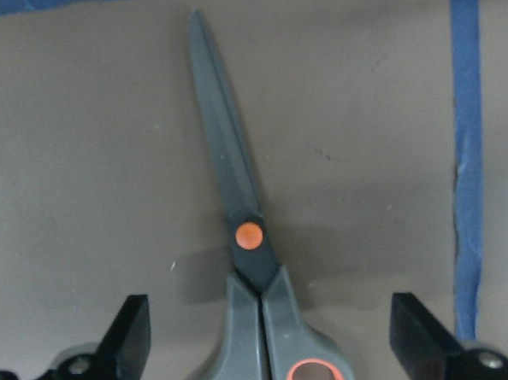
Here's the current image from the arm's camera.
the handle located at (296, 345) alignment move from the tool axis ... 0.010 m right, 0.001 m down
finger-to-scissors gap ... 0.008 m
